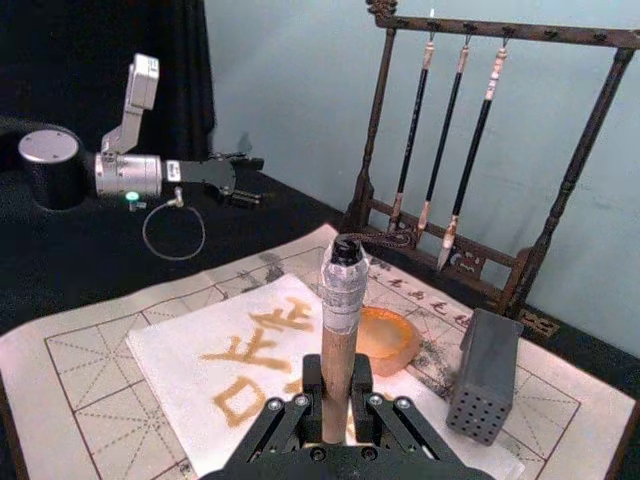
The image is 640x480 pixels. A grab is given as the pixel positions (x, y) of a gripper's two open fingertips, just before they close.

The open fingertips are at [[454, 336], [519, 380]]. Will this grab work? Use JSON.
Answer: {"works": true}

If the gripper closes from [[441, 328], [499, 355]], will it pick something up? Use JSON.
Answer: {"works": false, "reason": "finger_hits_object"}

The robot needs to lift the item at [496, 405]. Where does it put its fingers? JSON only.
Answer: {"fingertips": [[451, 360], [519, 387]]}

